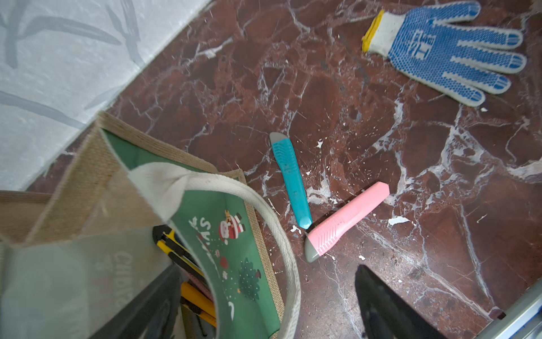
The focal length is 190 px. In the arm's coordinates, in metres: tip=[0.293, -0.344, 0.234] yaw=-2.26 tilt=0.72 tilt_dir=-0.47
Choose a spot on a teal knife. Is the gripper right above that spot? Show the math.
Teal knife: pixel (281, 144)
Where the gripper would land: (295, 234)
Gap right in the image ~ -0.019 m
Gap up in the image ~ 0.137 m
Image right, in the arm's axes = (cos(yaw), sin(yaw)) = (cos(-2.26), sin(-2.26)) = (-0.636, -0.772)
Image up, in the arm's axes = (-sin(yaw), cos(yaw)) = (0.772, -0.636)
Move = gap right * image right + gap up * image up = -0.019 * (-0.636, -0.772) + 0.137 * (0.772, -0.636) = (0.118, -0.072) m
Target = tip + move = (0.293, -0.344) + (0.118, -0.072) = (0.411, -0.416) m
Length of the move = sqrt(0.118**2 + (-0.072)**2) = 0.138 m
Lined up (within 0.02 m)? 0.138 >= 0.02, so no
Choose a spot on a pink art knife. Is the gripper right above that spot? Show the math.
Pink art knife: pixel (328, 232)
Where the gripper would land: (295, 234)
Gap right in the image ~ 0.049 m
Gap up in the image ~ 0.004 m
Image right, in the arm's axes = (cos(yaw), sin(yaw)) = (cos(-2.26), sin(-2.26)) = (-0.636, -0.772)
Image up, in the arm's axes = (-sin(yaw), cos(yaw)) = (0.772, -0.636)
Move = gap right * image right + gap up * image up = 0.049 * (-0.636, -0.772) + 0.004 * (0.772, -0.636) = (-0.028, -0.040) m
Target = tip + move = (0.293, -0.344) + (-0.028, -0.040) = (0.265, -0.384) m
Length of the move = sqrt((-0.028)**2 + (-0.040)**2) = 0.049 m
Lined up (within 0.02 m)? 0.049 >= 0.02, so no
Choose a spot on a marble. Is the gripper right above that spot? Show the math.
Marble: pixel (266, 66)
Where the gripper would land: (295, 234)
Gap right in the image ~ -0.046 m
Gap up in the image ~ 0.292 m
Image right, in the arm's axes = (cos(yaw), sin(yaw)) = (cos(-2.26), sin(-2.26)) = (-0.636, -0.772)
Image up, in the arm's axes = (-sin(yaw), cos(yaw)) = (0.772, -0.636)
Move = gap right * image right + gap up * image up = -0.046 * (-0.636, -0.772) + 0.292 * (0.772, -0.636) = (0.255, -0.150) m
Target = tip + move = (0.293, -0.344) + (0.255, -0.150) = (0.548, -0.494) m
Length of the move = sqrt(0.255**2 + (-0.150)**2) = 0.296 m
Lined up (within 0.02 m)? 0.296 >= 0.02, so no
